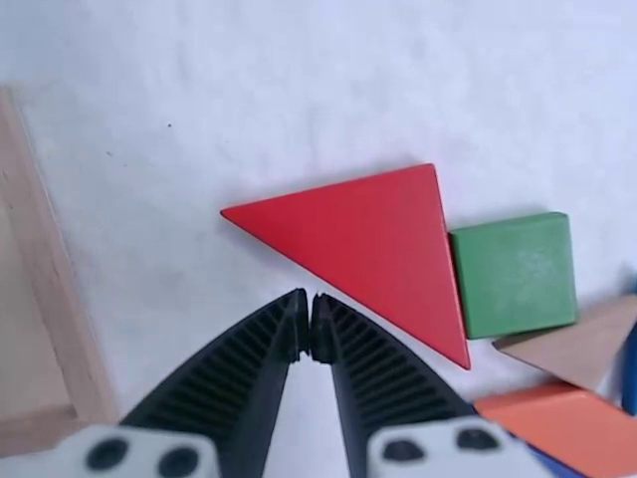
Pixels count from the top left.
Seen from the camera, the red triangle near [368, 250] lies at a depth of 152 mm.
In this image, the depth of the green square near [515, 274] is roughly 150 mm.
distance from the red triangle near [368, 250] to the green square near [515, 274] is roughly 49 mm
